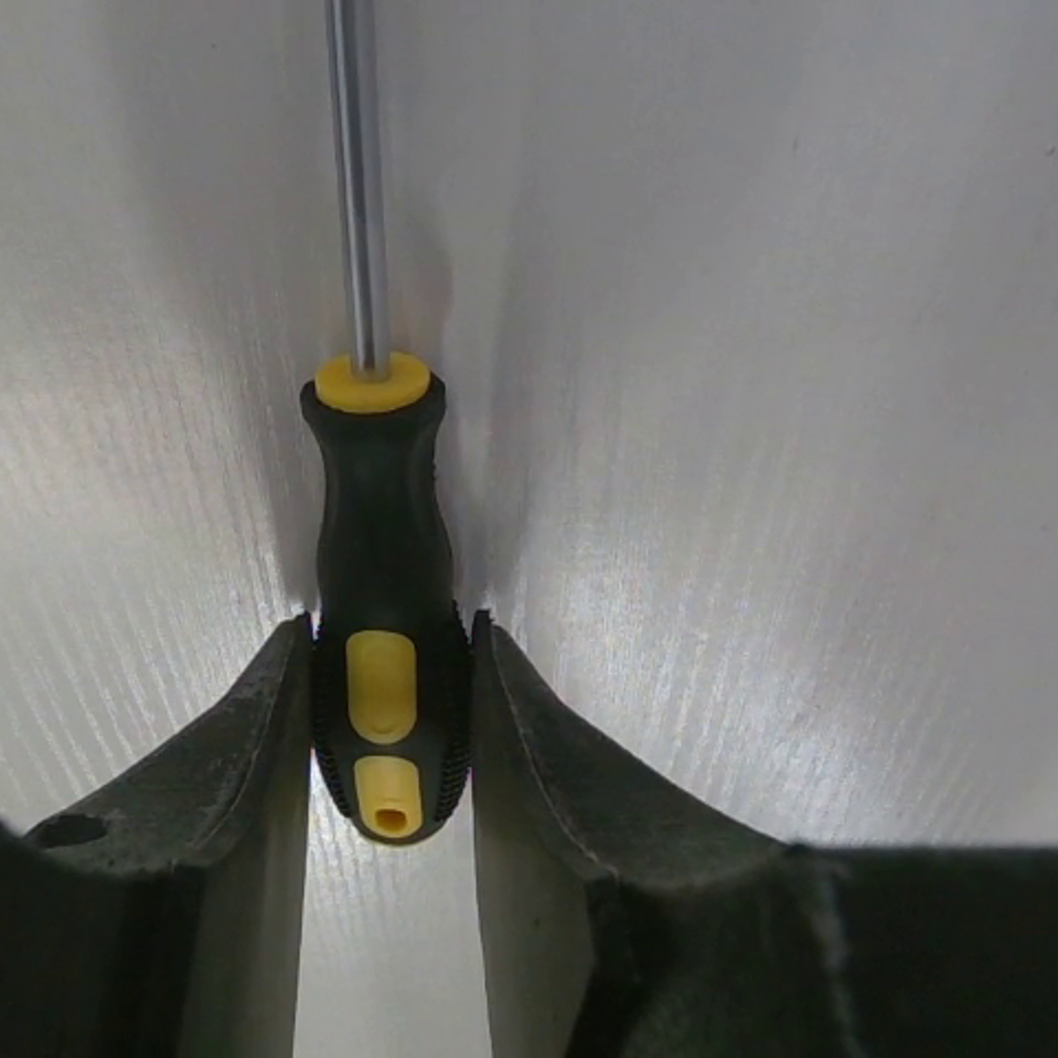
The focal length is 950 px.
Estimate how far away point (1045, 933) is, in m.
0.032
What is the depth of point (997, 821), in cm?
19.8
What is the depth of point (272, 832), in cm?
8.2
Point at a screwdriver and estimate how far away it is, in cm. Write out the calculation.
Pixel: (373, 402)
Edge pixels: (310, 423), (442, 419)
Span in pixels = √((442 − 310)² + (423 − 419)²) = 132 px
Real span ≈ 1.7 cm
Depth = focal length × real span / span in pixels = 950 × 1.7 / 132 = 12.2 cm
